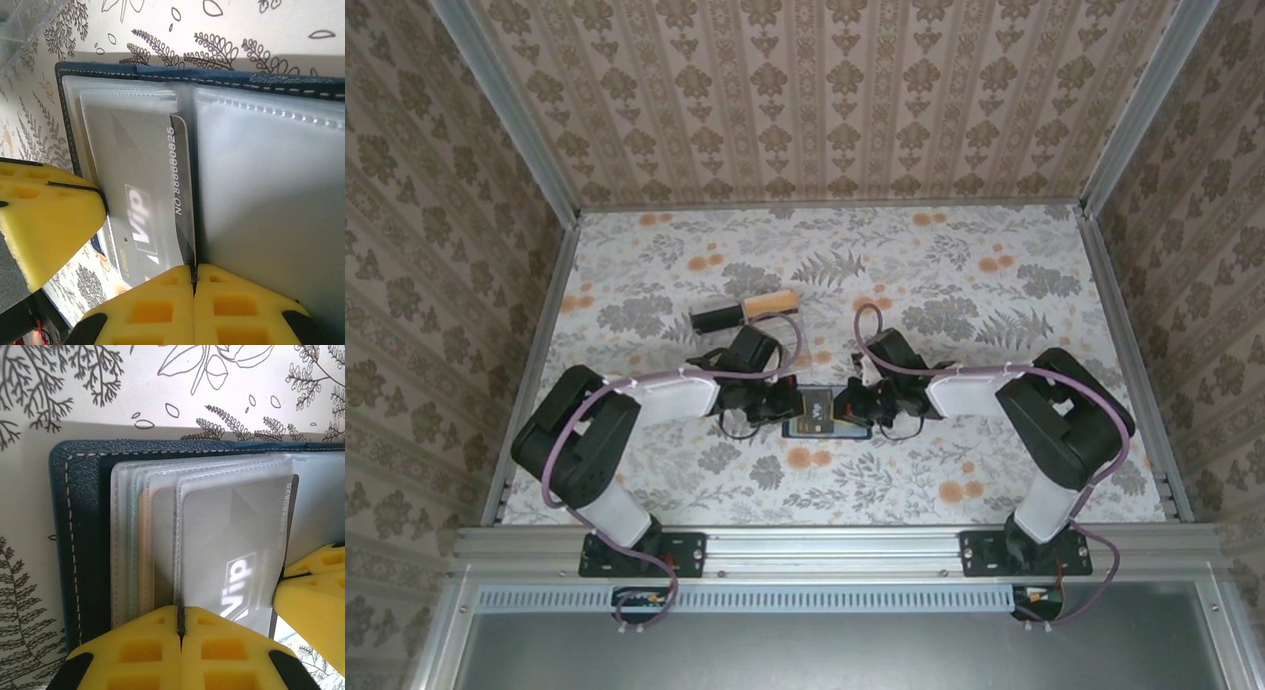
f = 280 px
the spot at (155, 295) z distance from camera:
7 centimeters
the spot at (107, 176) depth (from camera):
12 centimeters
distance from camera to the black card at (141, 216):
11 centimeters
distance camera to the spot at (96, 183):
13 centimeters
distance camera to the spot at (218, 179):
8 centimeters
